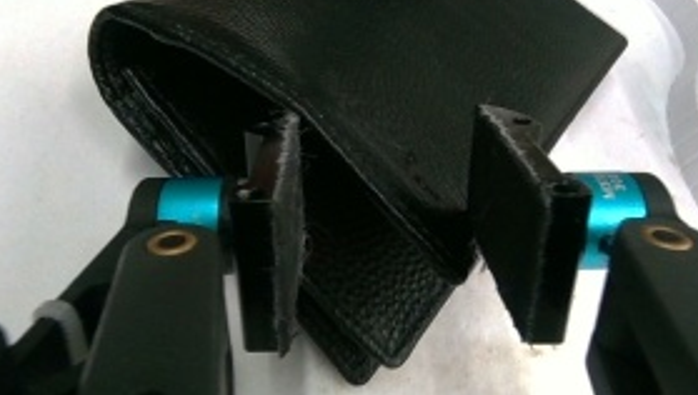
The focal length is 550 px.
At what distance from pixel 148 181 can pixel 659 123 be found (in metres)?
0.216

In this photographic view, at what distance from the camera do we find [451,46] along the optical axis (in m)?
0.169

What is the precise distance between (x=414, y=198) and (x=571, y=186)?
3.4cm

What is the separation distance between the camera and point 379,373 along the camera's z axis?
0.129 metres

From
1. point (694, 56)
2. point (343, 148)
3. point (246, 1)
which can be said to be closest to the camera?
point (343, 148)

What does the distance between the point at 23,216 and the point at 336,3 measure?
0.096 metres

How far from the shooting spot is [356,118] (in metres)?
0.114

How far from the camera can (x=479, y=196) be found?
4.13 inches

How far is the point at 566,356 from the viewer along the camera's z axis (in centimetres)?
14.9

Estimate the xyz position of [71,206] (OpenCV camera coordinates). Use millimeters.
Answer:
(-65, 2, 126)

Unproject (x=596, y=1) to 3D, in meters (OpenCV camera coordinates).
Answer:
(0.123, -0.098, 0.268)

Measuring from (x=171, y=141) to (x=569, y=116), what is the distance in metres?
0.127

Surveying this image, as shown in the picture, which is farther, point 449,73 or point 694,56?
point 694,56

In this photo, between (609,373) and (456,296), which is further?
(456,296)

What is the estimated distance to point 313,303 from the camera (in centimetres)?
11.2

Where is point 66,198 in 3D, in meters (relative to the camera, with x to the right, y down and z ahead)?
(-0.066, 0.000, 0.127)

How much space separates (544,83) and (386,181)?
0.100 metres

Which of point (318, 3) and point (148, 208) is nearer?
point (148, 208)

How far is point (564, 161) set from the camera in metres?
0.194

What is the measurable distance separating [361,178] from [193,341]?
0.170ft

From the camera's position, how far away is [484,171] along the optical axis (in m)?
0.102

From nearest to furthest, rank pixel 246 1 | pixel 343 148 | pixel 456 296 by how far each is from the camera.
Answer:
pixel 343 148 → pixel 246 1 → pixel 456 296

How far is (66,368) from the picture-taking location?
0.064 metres
